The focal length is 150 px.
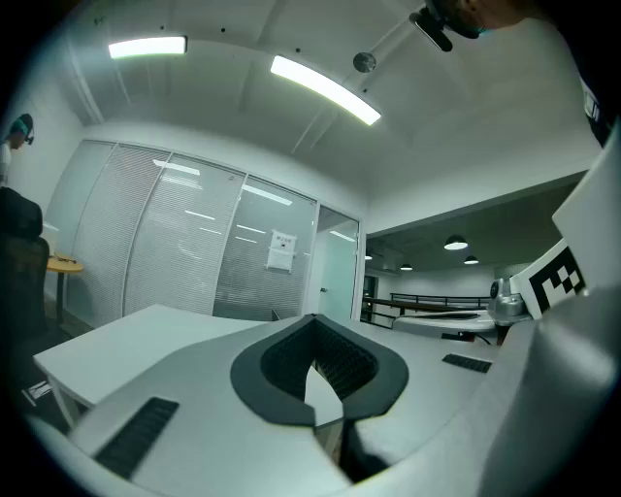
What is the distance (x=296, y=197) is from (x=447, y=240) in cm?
362.1

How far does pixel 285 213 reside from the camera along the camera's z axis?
6.544 ft

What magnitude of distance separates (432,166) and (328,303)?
3136 millimetres

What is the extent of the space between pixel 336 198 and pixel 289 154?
1.091 metres

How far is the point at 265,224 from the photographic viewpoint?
1.824m

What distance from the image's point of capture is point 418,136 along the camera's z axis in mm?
1992

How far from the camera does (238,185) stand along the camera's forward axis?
1.692 m

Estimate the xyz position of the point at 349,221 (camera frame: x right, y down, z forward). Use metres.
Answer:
(0.692, -0.463, 2.727)

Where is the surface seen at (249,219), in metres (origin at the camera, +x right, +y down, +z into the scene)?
(-0.794, -0.326, 1.725)

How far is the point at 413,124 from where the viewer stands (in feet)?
6.042

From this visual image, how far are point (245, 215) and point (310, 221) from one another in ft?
3.021

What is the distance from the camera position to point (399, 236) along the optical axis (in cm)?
571.5

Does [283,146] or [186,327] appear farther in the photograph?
[283,146]

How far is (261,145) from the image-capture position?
1.924m

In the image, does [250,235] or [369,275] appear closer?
[250,235]

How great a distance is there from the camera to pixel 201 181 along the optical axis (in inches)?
57.26

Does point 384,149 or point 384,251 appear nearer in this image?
point 384,149

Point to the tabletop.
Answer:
(147,334)
